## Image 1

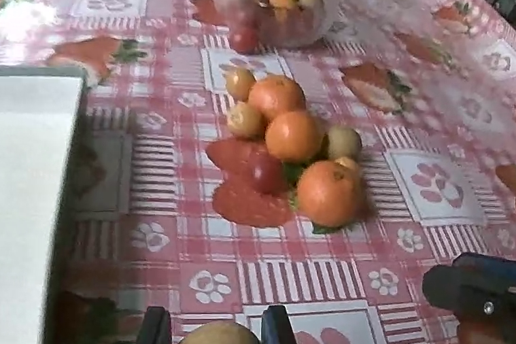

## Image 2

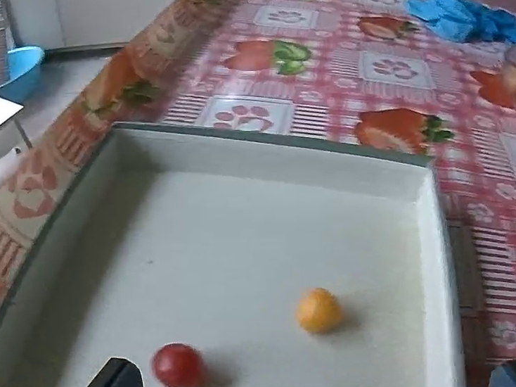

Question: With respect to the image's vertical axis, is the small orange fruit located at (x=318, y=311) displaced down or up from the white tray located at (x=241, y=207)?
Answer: down

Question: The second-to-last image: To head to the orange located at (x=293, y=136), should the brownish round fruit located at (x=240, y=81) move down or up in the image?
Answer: down

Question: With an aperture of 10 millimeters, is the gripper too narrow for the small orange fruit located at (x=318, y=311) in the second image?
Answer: yes

